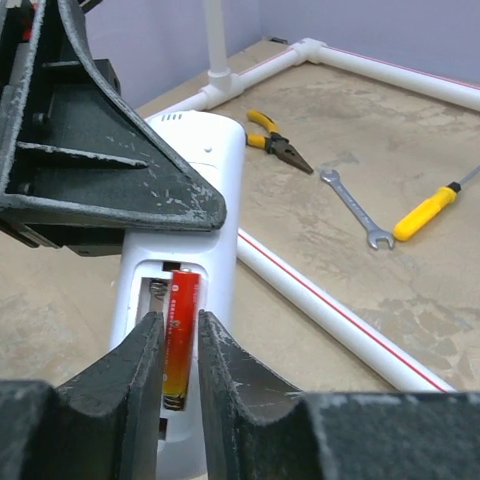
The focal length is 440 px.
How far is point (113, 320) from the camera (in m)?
0.16
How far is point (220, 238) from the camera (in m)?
0.16
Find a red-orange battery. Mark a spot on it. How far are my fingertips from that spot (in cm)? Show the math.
Where the fingertips would meet: at (179, 323), depth ≈ 14.8 cm
Red-orange battery: at (184, 289), depth ≈ 14.9 cm
Forward = object depth − fingertip depth = 14.9 − 14.8 = 0.1 cm
Right of the fingertips ≈ 0.2 cm
Down from the fingertips ≈ -1.1 cm
Straight-line distance = √(forward² + right² + down²) = √(0.1² + 0.2² + (-1.1)²) = 1.1 cm
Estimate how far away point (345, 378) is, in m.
0.33
